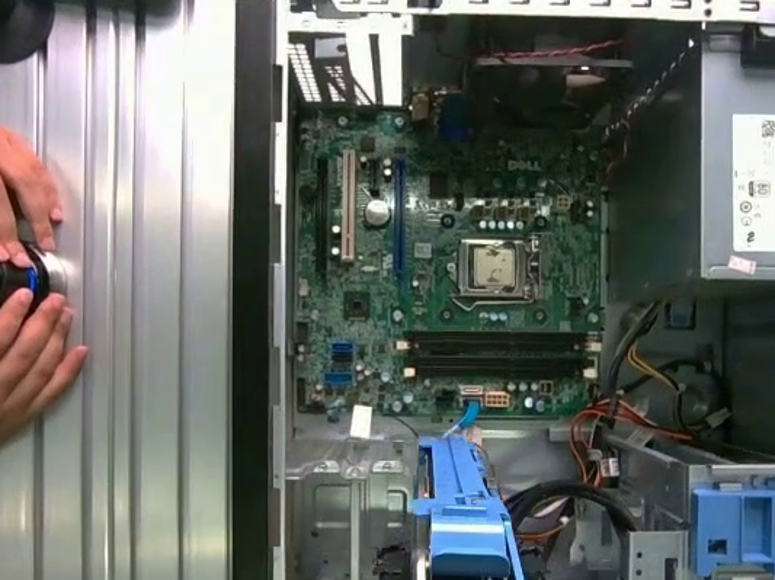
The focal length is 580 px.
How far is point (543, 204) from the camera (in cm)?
45.9
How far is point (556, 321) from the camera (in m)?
0.460
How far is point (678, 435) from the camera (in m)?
0.418
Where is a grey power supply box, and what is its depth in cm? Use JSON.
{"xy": [746, 160], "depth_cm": 32.2}
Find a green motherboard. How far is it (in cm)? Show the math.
Position in the image: (464, 278)
Edges: (448, 143), (448, 415)
Size in the image = 415 − 143 = 272 px
Real size ≈ 21.6 cm
Distance = focal length × real size ÷ size in the image = 580 × 21.6 ÷ 272 = 46.1 cm
